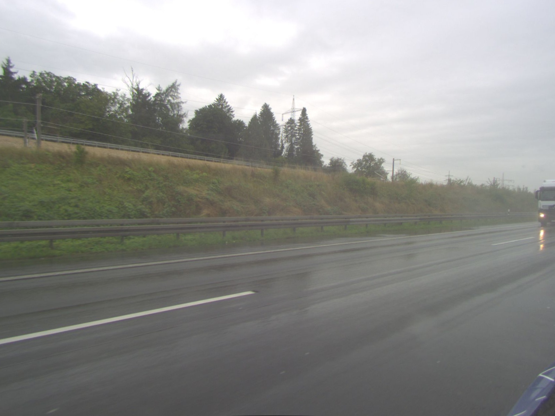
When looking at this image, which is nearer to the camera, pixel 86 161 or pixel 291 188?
pixel 86 161

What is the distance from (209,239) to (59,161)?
8.83 meters

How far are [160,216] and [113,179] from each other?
3518 mm

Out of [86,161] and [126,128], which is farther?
[126,128]

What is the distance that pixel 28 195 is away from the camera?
12742 millimetres

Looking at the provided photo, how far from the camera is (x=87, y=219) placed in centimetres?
1071

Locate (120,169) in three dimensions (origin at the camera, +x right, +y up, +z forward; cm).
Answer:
(-809, 192, 1760)

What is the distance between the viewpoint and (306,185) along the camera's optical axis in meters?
25.1

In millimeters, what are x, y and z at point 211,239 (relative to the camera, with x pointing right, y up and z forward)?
(-2535, -1168, 13219)

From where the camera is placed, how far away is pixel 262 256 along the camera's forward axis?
9550 mm

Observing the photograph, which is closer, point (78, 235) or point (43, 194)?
point (78, 235)

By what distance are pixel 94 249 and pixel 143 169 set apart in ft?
29.2

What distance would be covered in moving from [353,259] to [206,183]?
1246 cm

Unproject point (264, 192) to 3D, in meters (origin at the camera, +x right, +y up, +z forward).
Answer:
(-0.83, 0.93, 21.94)

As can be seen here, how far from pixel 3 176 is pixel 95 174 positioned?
139 inches

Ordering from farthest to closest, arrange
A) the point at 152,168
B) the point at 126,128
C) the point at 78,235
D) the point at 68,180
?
the point at 126,128, the point at 152,168, the point at 68,180, the point at 78,235

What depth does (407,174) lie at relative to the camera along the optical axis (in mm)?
34432

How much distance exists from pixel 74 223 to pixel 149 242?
2337 millimetres

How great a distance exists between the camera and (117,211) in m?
14.2

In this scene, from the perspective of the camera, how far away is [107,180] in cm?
1610

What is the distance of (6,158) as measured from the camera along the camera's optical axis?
1509 centimetres

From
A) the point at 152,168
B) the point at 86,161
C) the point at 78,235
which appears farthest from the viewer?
the point at 152,168

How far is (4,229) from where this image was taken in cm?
914
